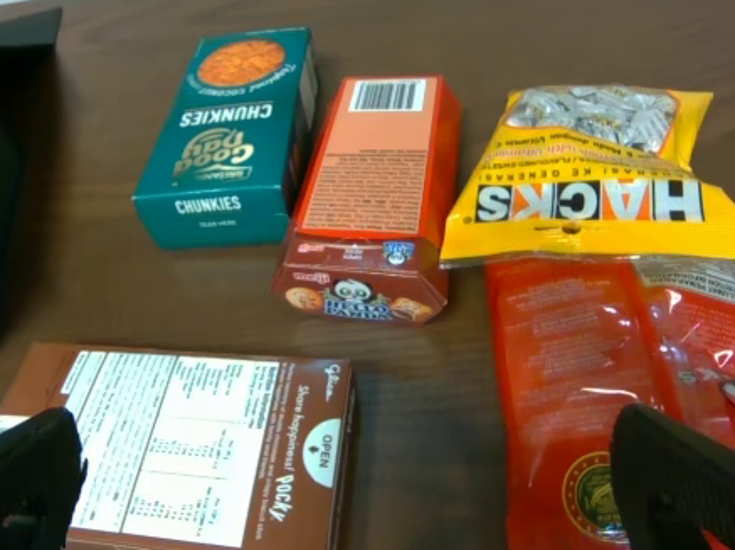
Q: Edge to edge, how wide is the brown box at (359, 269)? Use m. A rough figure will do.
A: approximately 0.07 metres
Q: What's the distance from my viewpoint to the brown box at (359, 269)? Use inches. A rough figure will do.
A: approximately 9 inches
